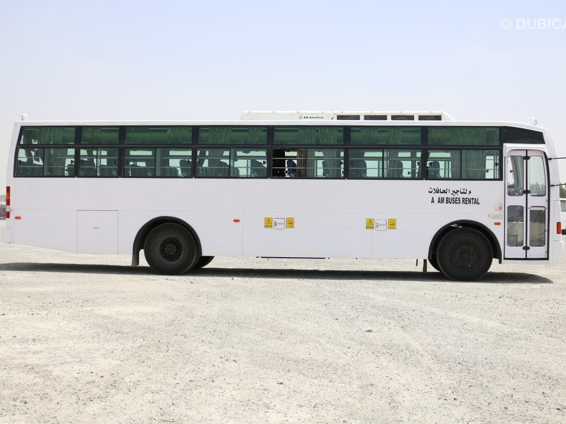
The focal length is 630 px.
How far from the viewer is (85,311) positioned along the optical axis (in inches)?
339

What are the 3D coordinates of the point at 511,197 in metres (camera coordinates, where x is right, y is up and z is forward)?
(4.88, 0.30, 13.43)

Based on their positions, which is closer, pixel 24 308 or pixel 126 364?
pixel 126 364

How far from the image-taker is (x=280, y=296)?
10.5m

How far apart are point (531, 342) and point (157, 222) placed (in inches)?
363

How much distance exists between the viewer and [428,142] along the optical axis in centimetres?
1359

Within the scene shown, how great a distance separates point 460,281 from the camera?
13304 mm

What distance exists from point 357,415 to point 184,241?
9843 millimetres

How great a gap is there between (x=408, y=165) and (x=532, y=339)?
6.88 meters

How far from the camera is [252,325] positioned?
7.79 meters

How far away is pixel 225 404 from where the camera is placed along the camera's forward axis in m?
4.70

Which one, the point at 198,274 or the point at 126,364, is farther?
the point at 198,274

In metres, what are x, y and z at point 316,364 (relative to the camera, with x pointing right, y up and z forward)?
(0.32, -1.44, 5.92)

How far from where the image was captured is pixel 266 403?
15.6 ft

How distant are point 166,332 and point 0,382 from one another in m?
2.36

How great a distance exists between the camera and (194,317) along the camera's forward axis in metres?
8.31

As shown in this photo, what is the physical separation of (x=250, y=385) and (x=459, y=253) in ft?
30.1

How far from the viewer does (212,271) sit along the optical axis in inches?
580

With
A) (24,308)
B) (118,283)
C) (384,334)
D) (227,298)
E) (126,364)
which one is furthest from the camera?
(118,283)

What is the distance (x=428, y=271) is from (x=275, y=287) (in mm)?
5231

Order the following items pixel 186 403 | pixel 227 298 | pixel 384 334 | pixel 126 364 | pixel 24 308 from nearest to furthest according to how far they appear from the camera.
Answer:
1. pixel 186 403
2. pixel 126 364
3. pixel 384 334
4. pixel 24 308
5. pixel 227 298

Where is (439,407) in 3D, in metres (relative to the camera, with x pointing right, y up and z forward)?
(1.18, -1.48, 4.76)

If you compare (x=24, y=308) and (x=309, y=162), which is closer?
(x=24, y=308)
